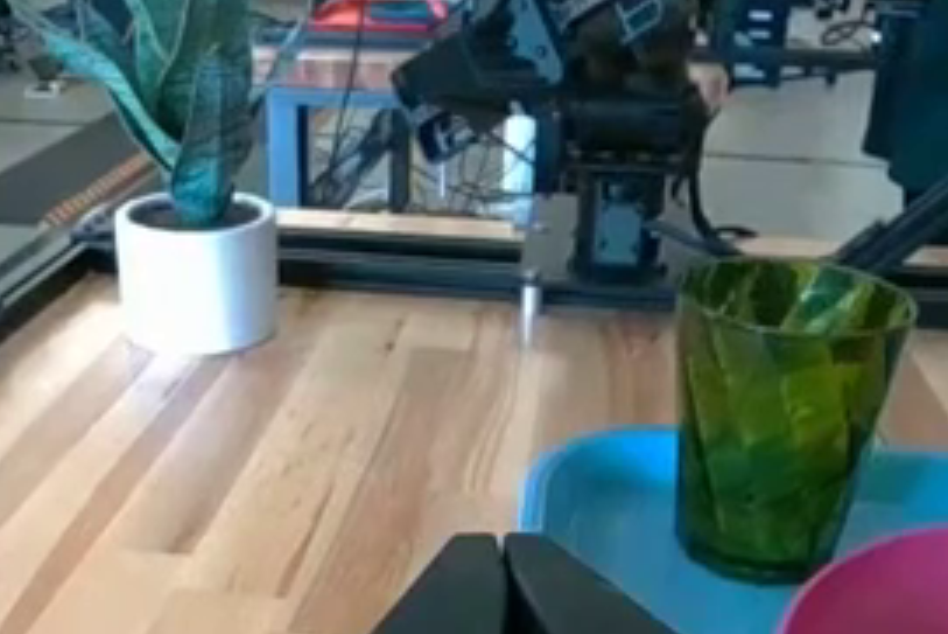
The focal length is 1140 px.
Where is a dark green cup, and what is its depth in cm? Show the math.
Position in the image: (785, 436)
Edge pixels: (683, 420), (876, 420)
Size in the image = 876 - 683 = 193 px
Physical size ≈ 7.2 cm
Depth = focal length · physical size / size in the image = 1140 · 7.2 / 193 = 42.5 cm
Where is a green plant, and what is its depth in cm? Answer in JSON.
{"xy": [169, 68], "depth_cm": 61.1}
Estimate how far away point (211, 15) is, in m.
0.580
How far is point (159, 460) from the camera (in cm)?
55.4
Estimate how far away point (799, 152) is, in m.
3.845
